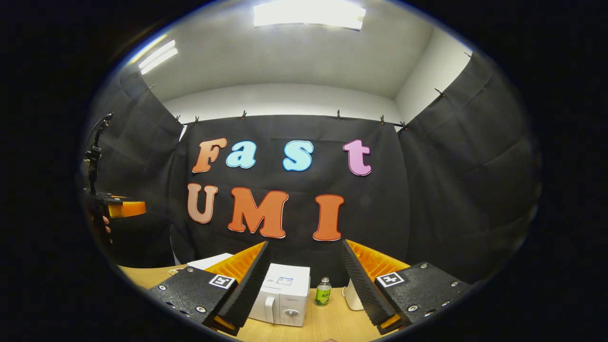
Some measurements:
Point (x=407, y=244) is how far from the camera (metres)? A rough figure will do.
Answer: ~0.68 m
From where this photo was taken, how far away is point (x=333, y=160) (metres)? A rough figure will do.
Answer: ~0.90 m
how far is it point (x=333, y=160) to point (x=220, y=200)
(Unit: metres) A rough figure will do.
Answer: ~0.77 m
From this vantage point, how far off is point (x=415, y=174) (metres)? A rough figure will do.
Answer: ~0.80 m
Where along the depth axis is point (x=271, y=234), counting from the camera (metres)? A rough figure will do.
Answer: ~0.77 m
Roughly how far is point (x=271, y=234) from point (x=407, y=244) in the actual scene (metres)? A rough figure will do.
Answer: ~0.84 m
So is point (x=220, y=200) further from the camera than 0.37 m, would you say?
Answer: Yes
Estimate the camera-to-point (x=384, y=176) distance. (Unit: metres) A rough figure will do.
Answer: ~0.87 m
